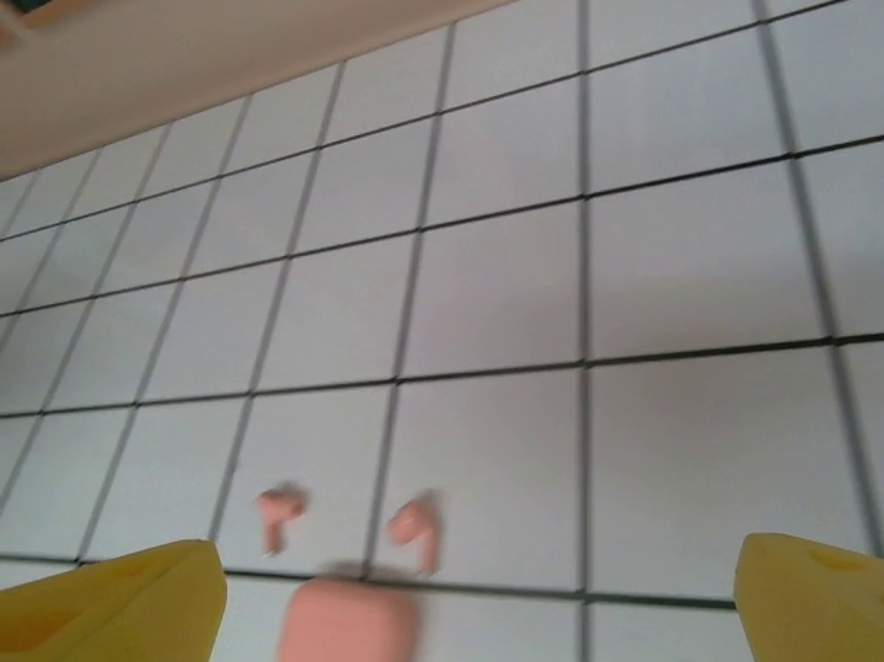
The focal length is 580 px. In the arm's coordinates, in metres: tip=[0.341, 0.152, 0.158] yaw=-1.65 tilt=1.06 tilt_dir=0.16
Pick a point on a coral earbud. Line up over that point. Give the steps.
Coral earbud: at (415, 523)
Spot straight below the gripper: (633, 641)
Offset right in the image ≈ -0.083 m
Offset up in the image ≈ 0.050 m
Image right, in the arm's axes = (cos(yaw), sin(yaw)) = (cos(-1.65), sin(-1.65)) = (-0.079, -0.997)
Image up, in the arm's axes = (-sin(yaw), cos(yaw)) = (0.997, -0.079)
Move = offset right · image right + offset up · image up = -0.083 · (-0.079, -0.997) + 0.050 · (0.997, -0.079) = (0.056, 0.079) m
Goal = tip + move = (0.341, 0.152) + (0.056, 0.079) = (0.397, 0.231) m
Length of the move = √(0.056² + 0.079²) = 0.097 m
Lined up before the move (within 0.02 m)? 0.097 ≥ 0.02, so no
